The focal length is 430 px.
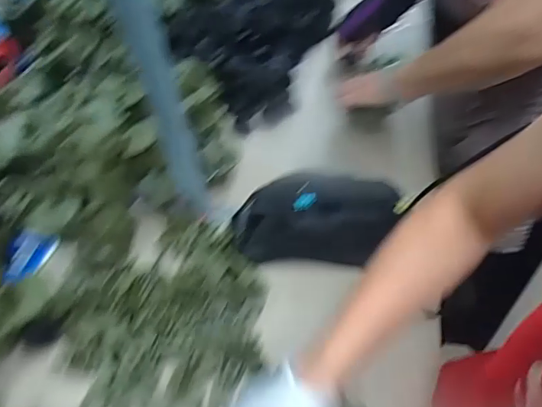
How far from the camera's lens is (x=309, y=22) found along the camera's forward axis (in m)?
0.967

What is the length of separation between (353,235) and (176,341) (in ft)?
0.889

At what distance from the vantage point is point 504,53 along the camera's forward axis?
0.474m

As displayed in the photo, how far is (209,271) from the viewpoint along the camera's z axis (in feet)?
1.941

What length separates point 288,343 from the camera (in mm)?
545

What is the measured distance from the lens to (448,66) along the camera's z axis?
52.2 centimetres

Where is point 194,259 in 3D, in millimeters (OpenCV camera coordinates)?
(-107, 78, 602)

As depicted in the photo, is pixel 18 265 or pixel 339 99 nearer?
pixel 18 265

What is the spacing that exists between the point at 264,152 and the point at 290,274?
0.279 meters

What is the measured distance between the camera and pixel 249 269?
0.596m

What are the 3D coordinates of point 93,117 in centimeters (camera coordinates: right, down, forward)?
(-26.9, -13.0, 65.1)

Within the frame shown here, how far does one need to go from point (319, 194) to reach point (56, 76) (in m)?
0.680

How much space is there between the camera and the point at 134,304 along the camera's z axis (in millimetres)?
570

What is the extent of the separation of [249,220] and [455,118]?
377mm

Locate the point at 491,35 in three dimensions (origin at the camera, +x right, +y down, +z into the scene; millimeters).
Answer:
(233, -177, 467)

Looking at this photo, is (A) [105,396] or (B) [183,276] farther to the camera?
(B) [183,276]

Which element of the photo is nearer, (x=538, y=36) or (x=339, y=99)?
(x=538, y=36)

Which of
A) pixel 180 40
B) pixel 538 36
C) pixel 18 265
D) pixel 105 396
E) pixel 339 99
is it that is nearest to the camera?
pixel 538 36

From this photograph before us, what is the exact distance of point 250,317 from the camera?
56.5cm

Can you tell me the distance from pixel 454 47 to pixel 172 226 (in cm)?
45.3

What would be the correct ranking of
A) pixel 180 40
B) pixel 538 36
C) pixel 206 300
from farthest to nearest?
pixel 180 40, pixel 206 300, pixel 538 36

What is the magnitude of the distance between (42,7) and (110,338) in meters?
0.825

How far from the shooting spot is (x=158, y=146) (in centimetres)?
62.8
